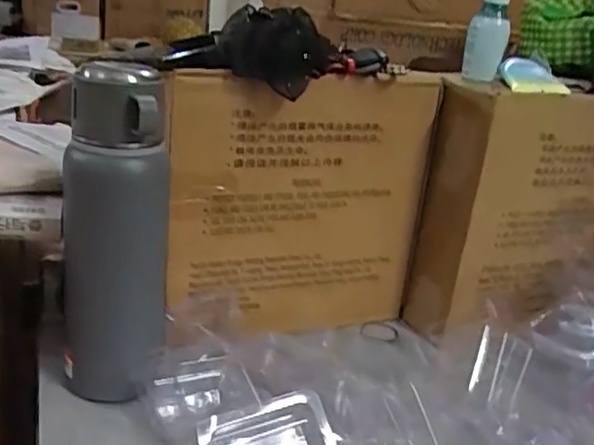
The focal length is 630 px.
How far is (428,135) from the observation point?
0.662m

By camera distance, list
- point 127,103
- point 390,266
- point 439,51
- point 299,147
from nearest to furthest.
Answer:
point 127,103, point 299,147, point 390,266, point 439,51

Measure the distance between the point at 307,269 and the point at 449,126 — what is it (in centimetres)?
21.0

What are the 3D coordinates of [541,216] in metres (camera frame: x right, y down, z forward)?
(0.253, -0.007, 0.670)

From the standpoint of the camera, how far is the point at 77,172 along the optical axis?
481mm

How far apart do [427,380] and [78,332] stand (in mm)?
326

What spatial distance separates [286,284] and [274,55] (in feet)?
0.792

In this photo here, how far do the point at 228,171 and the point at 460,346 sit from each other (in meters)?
0.306

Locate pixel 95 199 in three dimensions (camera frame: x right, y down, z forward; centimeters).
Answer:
(-15.8, -1.8, 48.2)

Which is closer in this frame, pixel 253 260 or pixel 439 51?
pixel 253 260

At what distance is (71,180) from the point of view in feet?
1.603

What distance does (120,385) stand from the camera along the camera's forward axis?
1.765 feet

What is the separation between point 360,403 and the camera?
1.887ft

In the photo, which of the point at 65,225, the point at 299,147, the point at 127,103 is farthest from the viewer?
the point at 299,147

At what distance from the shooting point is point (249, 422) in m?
0.447

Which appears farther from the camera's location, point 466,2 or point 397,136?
point 466,2

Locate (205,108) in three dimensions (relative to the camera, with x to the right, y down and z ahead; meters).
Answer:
(-0.083, -0.103, 0.563)

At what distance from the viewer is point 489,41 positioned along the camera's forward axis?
66.0cm

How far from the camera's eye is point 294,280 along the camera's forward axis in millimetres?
677

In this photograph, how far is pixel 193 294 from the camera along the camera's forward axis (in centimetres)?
61.6

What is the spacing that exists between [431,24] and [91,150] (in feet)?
1.710

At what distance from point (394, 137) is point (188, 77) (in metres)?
0.220

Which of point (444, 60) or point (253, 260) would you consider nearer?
point (253, 260)
